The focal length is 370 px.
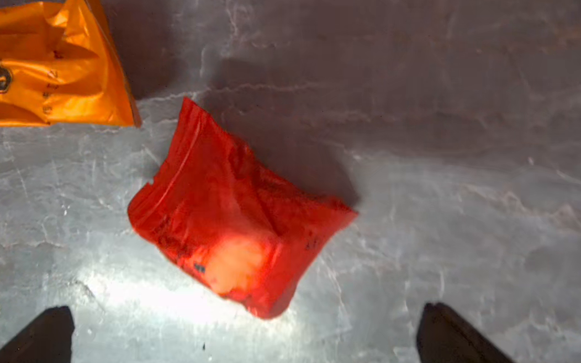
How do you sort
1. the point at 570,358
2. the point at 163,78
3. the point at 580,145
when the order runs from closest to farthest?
the point at 163,78 → the point at 580,145 → the point at 570,358

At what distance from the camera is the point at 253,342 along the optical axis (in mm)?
186

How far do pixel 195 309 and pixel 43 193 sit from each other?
8.7 cm

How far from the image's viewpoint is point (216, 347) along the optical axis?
0.608 ft

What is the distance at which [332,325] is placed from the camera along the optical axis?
18.7cm

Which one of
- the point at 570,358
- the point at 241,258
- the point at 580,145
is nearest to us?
the point at 241,258

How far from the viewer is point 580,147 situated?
0.580 ft

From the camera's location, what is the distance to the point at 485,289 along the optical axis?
188 mm

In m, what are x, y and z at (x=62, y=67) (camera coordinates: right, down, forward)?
(-0.086, -0.040, 0.124)

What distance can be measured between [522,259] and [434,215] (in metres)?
0.042

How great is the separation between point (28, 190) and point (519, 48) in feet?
0.744

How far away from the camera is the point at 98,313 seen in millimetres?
178

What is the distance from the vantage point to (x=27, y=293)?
0.173 meters

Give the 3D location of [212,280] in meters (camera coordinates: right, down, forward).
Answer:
(-0.029, 0.032, 0.136)

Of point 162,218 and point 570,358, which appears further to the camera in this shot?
point 570,358

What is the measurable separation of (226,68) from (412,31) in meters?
0.081

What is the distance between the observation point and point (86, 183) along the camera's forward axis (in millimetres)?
164

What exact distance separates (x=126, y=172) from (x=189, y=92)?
4.5cm

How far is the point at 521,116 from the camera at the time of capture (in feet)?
0.564

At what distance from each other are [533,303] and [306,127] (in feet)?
0.407

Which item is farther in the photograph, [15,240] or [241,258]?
[15,240]

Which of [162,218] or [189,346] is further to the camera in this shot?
[189,346]

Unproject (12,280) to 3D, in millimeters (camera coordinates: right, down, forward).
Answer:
(-134, 45, 171)
